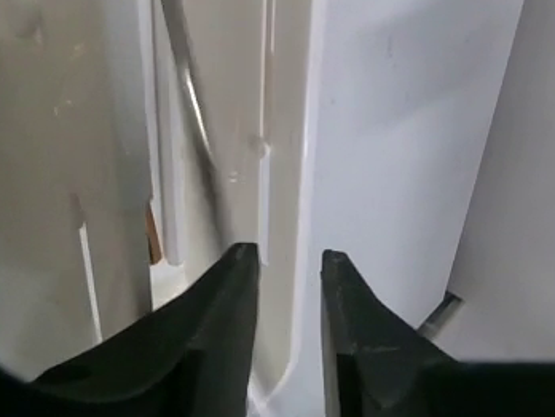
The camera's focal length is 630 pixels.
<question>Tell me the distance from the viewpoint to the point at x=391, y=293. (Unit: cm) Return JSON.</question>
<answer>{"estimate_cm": 53.8}</answer>
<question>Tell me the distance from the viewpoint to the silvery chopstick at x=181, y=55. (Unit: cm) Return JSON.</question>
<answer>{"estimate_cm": 22.0}</answer>
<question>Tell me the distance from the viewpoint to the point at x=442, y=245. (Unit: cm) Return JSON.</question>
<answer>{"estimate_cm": 61.0}</answer>
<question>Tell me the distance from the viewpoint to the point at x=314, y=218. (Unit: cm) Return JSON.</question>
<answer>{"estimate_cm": 36.8}</answer>
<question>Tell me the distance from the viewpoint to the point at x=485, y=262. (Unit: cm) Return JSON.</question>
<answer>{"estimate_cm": 72.0}</answer>
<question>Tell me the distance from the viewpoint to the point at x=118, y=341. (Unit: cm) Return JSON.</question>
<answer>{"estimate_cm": 9.0}</answer>
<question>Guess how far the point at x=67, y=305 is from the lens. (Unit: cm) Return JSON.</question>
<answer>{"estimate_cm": 13.7}</answer>
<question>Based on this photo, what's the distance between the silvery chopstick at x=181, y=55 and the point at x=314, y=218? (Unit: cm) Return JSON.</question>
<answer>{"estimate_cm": 16.9}</answer>
